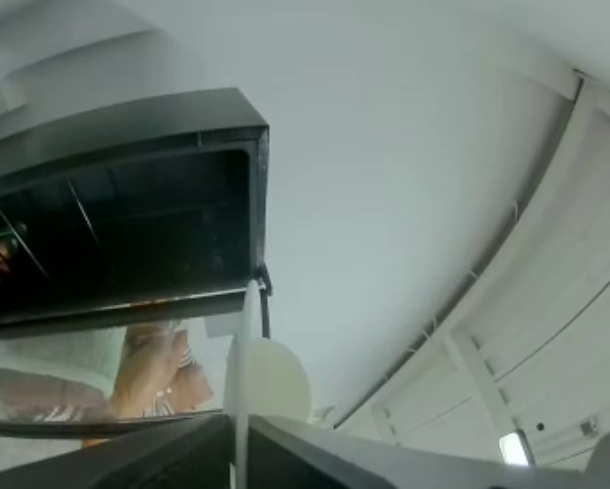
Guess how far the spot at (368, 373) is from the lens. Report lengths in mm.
2918 millimetres, roughly.

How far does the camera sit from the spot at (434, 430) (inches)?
Roughly 97.8 inches from the viewpoint.

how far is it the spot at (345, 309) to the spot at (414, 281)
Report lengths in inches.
About 21.1 inches, straight-line.

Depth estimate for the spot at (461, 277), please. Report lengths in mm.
It's about 2095 millimetres away.

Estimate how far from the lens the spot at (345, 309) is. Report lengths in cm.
It's 183.9 centimetres away.

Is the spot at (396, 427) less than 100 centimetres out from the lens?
no

